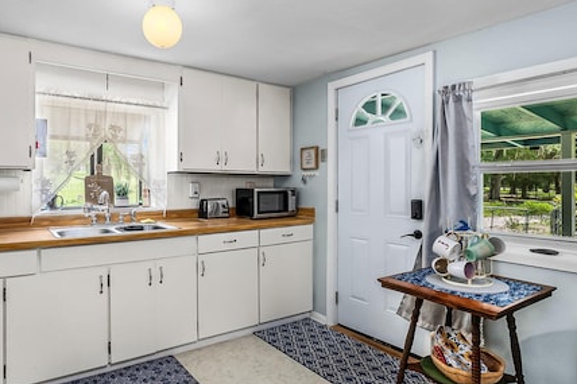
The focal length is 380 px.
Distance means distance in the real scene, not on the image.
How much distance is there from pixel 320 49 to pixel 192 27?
38.7 inches

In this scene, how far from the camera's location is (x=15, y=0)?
75.7 inches

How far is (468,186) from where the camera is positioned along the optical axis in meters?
2.54

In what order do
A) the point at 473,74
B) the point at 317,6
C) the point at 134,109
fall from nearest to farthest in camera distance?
the point at 317,6 < the point at 473,74 < the point at 134,109

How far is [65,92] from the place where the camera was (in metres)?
2.73

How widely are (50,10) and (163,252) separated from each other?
169cm

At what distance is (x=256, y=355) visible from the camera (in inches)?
112

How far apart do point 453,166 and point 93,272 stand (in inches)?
95.9

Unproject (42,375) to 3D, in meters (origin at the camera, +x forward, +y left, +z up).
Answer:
(2.20, 1.52, -1.13)

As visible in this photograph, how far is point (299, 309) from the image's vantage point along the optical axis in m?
3.57

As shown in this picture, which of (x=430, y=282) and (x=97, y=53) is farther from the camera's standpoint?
(x=97, y=53)

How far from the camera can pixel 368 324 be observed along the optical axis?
10.7 feet

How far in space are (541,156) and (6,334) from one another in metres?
3.33

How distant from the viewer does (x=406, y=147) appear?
2967mm

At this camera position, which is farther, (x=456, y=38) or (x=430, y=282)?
(x=456, y=38)

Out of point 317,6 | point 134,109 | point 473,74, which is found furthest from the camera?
point 134,109

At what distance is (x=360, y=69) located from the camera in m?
3.27

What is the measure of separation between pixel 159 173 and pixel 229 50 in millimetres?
1251

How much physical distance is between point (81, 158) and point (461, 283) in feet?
9.12

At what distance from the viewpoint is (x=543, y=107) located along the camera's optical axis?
2385 mm

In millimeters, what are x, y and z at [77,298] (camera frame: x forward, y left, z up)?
(2311, 1358, -684)

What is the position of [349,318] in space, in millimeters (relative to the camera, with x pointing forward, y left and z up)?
(3409, -525, -1115)

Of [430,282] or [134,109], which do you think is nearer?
[430,282]
